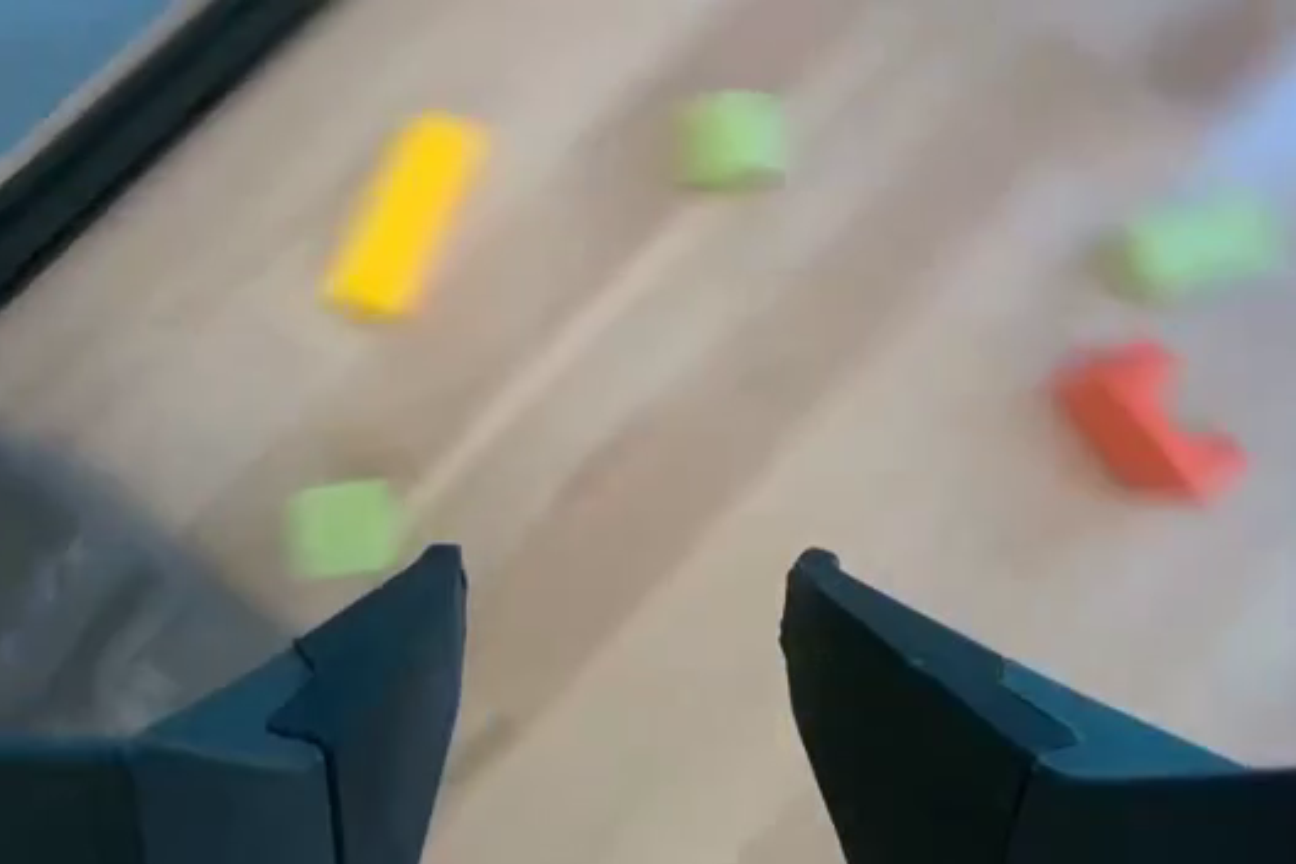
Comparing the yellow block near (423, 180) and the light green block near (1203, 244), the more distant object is the light green block.
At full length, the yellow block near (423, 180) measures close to 8 cm.
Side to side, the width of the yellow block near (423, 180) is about 3 cm.
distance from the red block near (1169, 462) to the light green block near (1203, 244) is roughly 11 cm
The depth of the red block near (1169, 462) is 31 cm.
